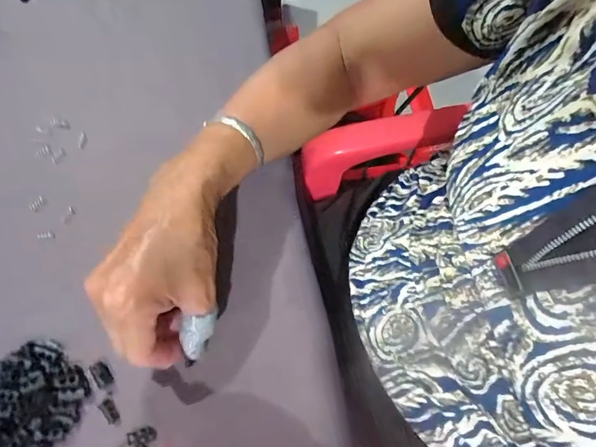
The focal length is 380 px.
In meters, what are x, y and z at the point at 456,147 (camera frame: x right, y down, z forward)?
(0.115, -0.055, 0.274)

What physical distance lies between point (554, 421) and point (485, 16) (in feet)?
0.78

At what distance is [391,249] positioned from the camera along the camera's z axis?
0.31 meters

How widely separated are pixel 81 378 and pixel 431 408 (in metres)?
0.25

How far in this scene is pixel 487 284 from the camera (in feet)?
0.76

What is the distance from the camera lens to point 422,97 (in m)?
0.40

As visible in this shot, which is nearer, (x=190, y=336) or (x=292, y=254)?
(x=190, y=336)

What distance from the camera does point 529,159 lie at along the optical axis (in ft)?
0.69

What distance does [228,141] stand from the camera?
27.7 centimetres

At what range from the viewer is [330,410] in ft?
0.96

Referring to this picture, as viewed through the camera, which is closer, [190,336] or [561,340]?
[561,340]

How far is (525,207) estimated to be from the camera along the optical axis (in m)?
0.21

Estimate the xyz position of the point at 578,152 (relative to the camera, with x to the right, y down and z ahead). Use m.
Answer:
(0.138, -0.035, 0.185)

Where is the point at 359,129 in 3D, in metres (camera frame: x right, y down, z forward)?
(0.064, -0.098, 0.392)

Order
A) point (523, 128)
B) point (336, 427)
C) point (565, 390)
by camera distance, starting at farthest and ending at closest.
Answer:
point (336, 427) → point (523, 128) → point (565, 390)

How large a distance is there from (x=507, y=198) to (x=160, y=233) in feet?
0.69

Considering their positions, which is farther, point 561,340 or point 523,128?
point 523,128

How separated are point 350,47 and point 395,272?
190 millimetres

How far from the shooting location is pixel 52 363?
272mm

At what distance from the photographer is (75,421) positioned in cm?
26.1

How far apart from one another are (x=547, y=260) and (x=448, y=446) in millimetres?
160

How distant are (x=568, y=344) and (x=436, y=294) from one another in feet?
0.29

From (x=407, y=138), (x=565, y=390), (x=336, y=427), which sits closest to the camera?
(x=565, y=390)
